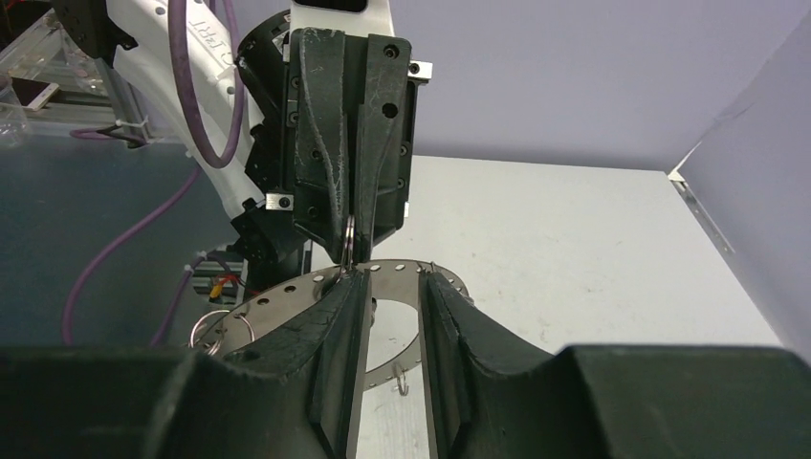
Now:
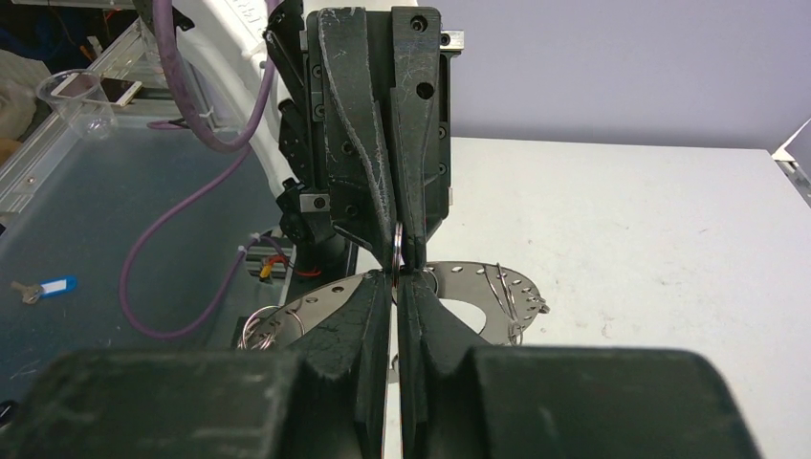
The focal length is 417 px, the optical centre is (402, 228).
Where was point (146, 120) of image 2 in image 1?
[67, 127]
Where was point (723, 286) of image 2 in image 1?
[636, 291]
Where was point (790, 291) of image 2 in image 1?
[686, 293]
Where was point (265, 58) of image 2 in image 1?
[233, 84]
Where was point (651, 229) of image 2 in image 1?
[577, 241]
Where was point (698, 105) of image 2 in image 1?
[612, 132]
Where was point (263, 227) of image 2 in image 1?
[210, 245]
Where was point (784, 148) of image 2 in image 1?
[677, 170]
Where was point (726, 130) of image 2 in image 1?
[633, 153]
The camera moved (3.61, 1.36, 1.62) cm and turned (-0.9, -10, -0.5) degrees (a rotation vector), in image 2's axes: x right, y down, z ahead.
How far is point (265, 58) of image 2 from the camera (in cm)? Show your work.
Match in image 1: (233, 84)
Lens distortion: small
Corrected for the turn = (233, 84) rotated by (0.9, 10, 0.5) degrees = (313, 83)
Shift in x = 313 - 265 = 48 px
Pixels from centre = 313 - 402 = -89 px
Depth = (focal length × move right - pixels from centre × move ahead) / shift = (417 × 3.61 - (-89) × 1.62) / 48 = (1505.37 - (-144.18)) / 48 = 1649.55 / 48 = 34.4 cm
